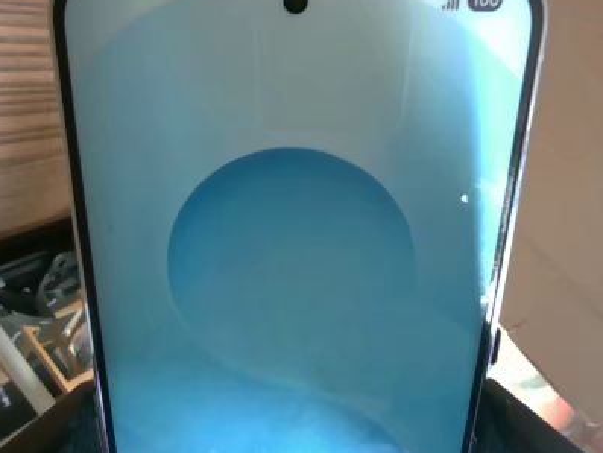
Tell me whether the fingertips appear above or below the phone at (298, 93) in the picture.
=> Below.
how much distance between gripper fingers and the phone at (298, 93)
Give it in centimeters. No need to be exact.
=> Approx. 6 centimeters.
